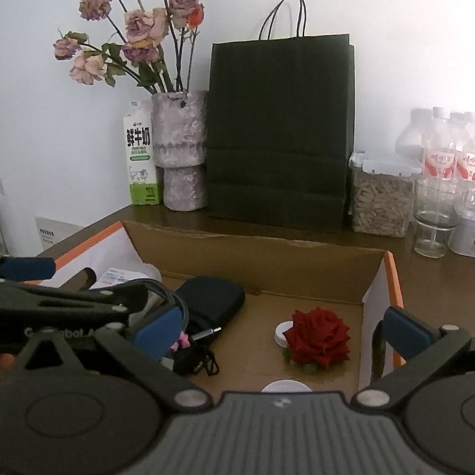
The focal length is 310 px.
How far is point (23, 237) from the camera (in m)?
1.13
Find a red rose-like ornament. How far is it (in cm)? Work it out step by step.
Pixel: (318, 336)
Edges: (284, 336), (349, 338)
Apparent size = sqrt((349 - 284)^2 + (338 - 336)^2) = 65 px
Physical size: about 5.6 cm
Distance from the camera = focal length * physical size / apparent size = 310 * 5.6 / 65 = 26.7 cm
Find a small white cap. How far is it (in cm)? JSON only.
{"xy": [283, 327], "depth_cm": 28.9}
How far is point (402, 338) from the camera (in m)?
0.11
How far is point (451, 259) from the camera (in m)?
0.44
